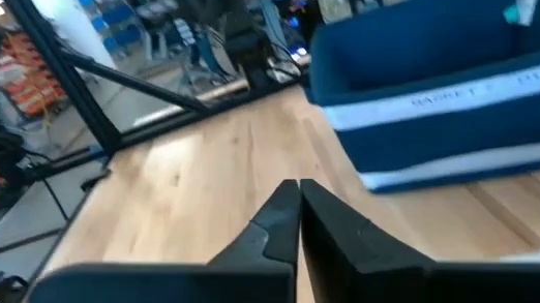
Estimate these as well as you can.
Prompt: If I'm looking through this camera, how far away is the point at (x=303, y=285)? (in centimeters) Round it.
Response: 29 cm.

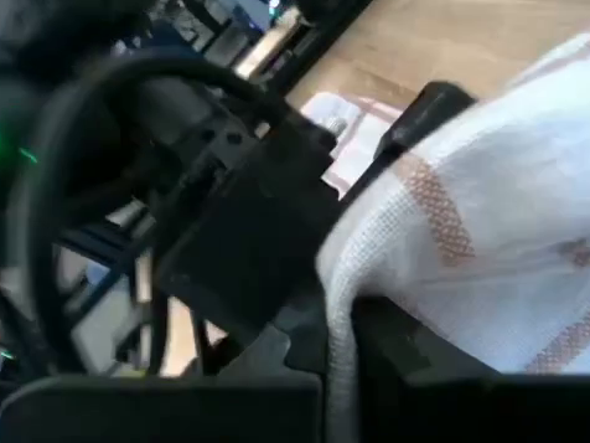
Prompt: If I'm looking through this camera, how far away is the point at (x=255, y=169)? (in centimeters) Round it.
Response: 11 cm.

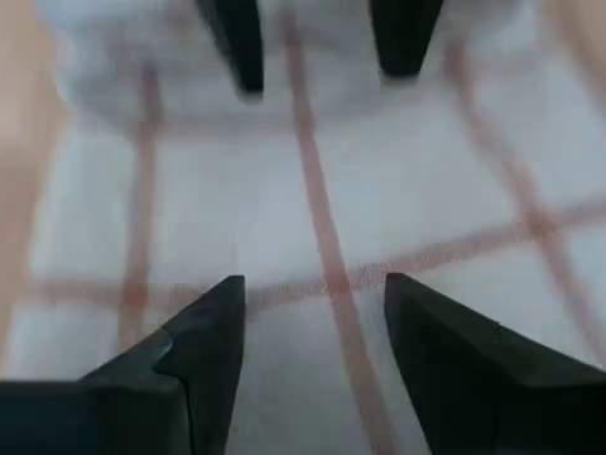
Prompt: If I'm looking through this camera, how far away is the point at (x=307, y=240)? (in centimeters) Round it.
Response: 12 cm.

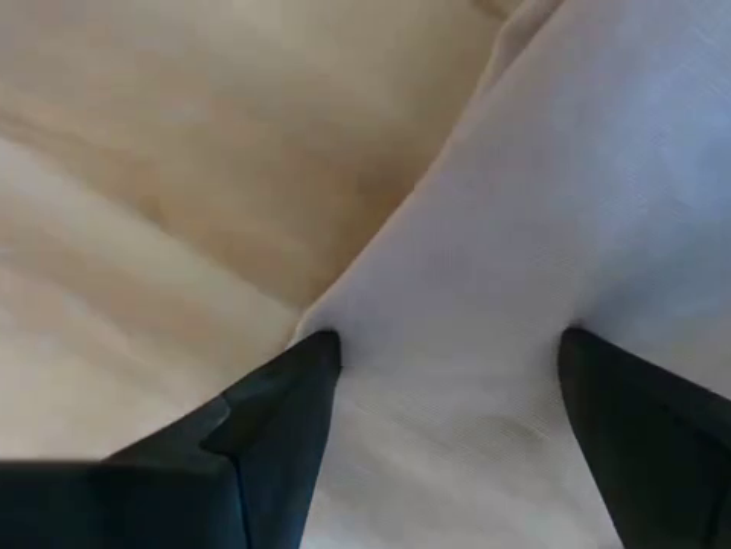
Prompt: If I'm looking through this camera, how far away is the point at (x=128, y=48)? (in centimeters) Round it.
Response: 8 cm.

